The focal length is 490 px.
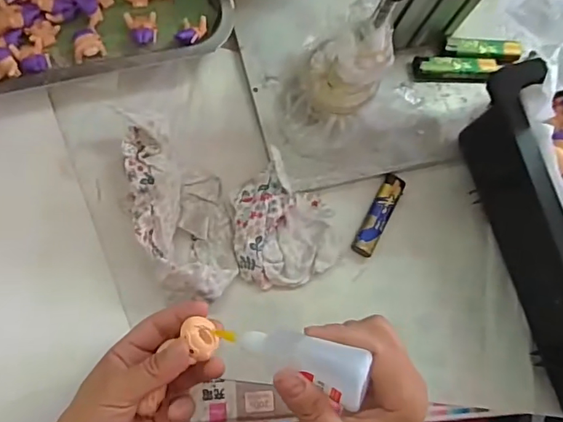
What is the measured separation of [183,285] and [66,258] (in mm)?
104

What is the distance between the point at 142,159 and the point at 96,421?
0.203m

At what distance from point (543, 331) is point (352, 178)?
21.1 centimetres

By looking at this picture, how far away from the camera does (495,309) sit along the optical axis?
453 millimetres

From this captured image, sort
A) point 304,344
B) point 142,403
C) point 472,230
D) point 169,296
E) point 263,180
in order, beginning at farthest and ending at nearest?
point 472,230, point 263,180, point 169,296, point 142,403, point 304,344

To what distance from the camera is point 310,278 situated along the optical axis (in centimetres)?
42.6

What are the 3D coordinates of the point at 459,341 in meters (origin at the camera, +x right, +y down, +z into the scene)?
(0.158, 0.117, 0.444)

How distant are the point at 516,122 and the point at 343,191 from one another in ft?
0.477

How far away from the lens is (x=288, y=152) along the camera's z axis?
17.66 inches

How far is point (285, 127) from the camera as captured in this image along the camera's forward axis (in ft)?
1.479

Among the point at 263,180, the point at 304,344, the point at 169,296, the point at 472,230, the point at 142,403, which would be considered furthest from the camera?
the point at 472,230

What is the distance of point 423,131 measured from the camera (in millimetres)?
481

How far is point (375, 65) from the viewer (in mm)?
370

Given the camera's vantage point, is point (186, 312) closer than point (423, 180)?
Yes

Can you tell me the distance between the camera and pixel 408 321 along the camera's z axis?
44.2cm

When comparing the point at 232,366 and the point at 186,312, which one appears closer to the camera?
the point at 186,312

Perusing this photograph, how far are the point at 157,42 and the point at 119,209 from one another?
153mm

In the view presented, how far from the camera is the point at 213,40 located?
44.1 cm

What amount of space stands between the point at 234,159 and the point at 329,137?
3.41 inches

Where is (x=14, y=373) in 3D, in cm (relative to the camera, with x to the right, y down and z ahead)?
(-21.0, 12.7, 36.5)

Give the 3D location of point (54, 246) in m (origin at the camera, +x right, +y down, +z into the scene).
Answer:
(-0.191, 0.030, 0.399)

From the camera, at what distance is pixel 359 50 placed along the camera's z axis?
358mm

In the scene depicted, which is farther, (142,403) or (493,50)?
(493,50)
